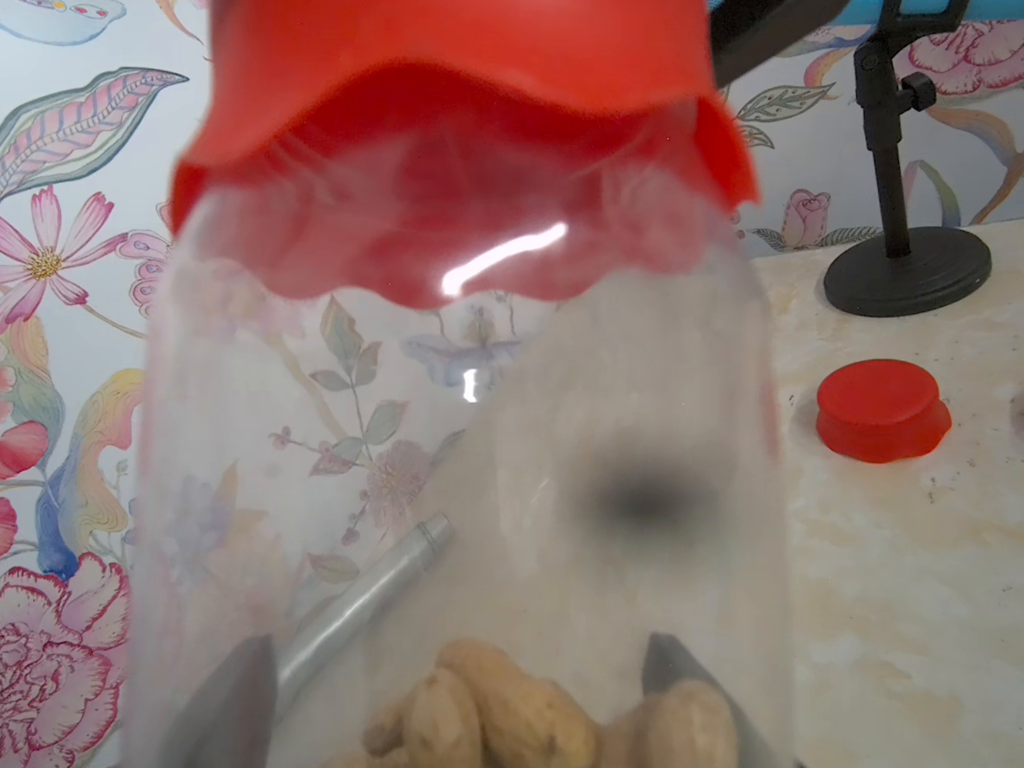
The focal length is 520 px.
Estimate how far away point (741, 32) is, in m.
0.093
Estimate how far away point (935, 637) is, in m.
0.262
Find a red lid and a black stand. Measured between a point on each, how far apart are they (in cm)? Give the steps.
Red lid: pixel (886, 418), depth ≈ 33.7 cm
Black stand: pixel (907, 272), depth ≈ 44.3 cm
Difference in the image plane ≈ 14.9 cm
Depth difference = 44.3 - 33.7 = 10.6 cm
Total distance = √(difference in the image plane² + depth difference²) = √(14.9² + 10.6²) = 18.3 cm
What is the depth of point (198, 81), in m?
0.430
